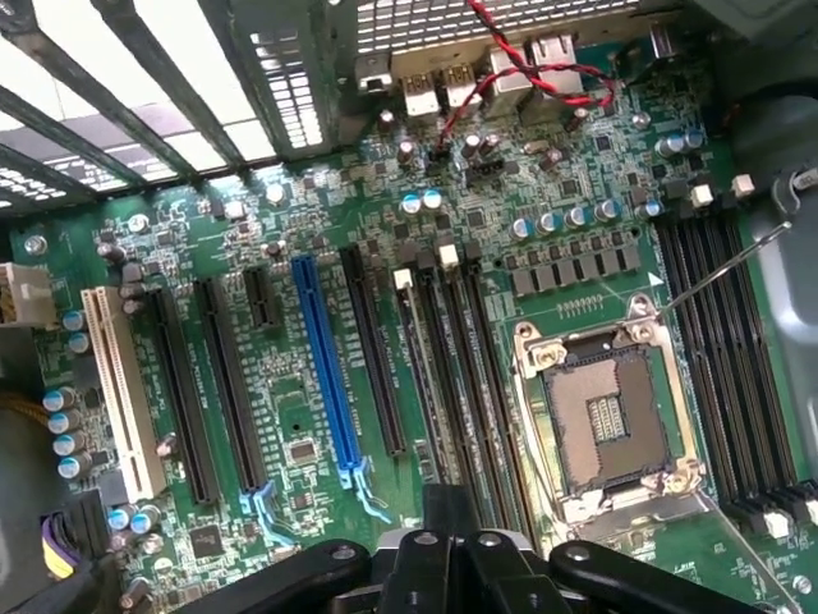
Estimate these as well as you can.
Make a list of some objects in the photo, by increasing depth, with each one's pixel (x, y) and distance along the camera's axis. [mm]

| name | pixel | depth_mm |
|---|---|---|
| white PCI slot | [123, 386] | 196 |
| silver cylindrical capacitor | [72, 467] | 198 |
| silver cylindrical capacitor | [67, 444] | 198 |
| silver cylindrical capacitor | [61, 422] | 198 |
| silver cylindrical capacitor | [63, 398] | 200 |
| silver cylindrical capacitor | [145, 519] | 202 |
| silver cylindrical capacitor | [113, 253] | 203 |
| black PCIe slot | [170, 344] | 203 |
| silver cylindrical capacitor | [139, 587] | 204 |
| black PCIe slot | [210, 297] | 206 |
| blue PCIe slot | [352, 467] | 207 |
| black PCIe slot | [376, 361] | 210 |
| silver cylindrical capacitor | [405, 150] | 211 |
| black PCIe slot | [470, 270] | 211 |
| silver cylindrical capacitor | [470, 146] | 214 |
| silver cylindrical capacitor | [522, 228] | 218 |
| green motherboard | [350, 322] | 219 |
| silver cylindrical capacitor | [575, 218] | 220 |
| silver cylindrical capacitor | [609, 210] | 222 |
| silver cylindrical capacitor | [669, 146] | 226 |

